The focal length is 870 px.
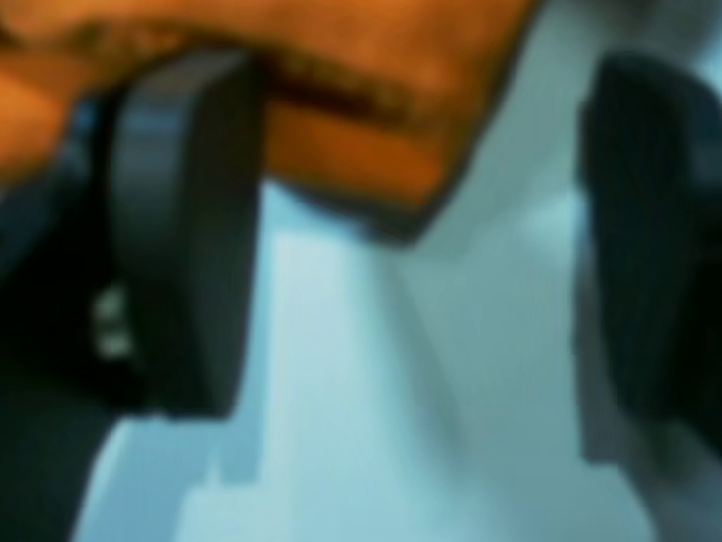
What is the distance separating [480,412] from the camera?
0.13 meters

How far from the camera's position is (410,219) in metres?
0.13

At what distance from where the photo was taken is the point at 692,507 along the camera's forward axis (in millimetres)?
121

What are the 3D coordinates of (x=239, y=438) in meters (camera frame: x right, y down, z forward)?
(-0.020, 0.027, 0.151)

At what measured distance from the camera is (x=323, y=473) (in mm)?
145

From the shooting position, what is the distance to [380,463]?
141 millimetres

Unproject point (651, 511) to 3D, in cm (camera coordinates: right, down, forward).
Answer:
(4.1, 3.3, 12.4)

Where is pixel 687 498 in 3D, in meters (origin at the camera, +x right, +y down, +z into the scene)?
(0.045, 0.031, 0.121)

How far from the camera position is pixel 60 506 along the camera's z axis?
3.43 inches

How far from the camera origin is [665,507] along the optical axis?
0.12 m

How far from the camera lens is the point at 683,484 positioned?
0.12m

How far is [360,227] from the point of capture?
13.8 centimetres
